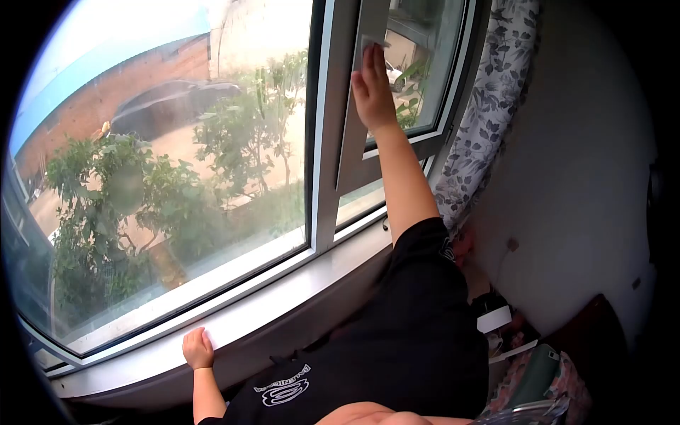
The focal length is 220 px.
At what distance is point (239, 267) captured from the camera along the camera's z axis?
0.63 m

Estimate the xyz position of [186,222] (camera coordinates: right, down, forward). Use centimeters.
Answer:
(-92.3, 5.8, 114.3)

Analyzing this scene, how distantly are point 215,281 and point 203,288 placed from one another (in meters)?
0.05

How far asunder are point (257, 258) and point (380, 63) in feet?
2.11

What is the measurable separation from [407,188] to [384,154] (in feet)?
0.23

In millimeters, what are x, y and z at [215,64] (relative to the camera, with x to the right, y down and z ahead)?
(-3543, -4501, 4679)

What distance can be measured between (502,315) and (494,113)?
793 millimetres

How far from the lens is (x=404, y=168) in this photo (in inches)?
13.29

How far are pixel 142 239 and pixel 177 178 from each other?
79.6 centimetres

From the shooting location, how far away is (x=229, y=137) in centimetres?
147.6

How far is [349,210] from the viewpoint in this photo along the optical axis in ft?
2.87

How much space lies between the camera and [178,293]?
1.784 ft

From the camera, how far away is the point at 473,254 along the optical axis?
1273 millimetres

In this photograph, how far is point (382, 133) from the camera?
34.1 cm

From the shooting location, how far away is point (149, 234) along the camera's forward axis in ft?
4.58

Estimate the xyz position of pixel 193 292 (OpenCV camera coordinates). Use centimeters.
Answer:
(-43.3, 24.8, 54.0)

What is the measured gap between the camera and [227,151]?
1463mm
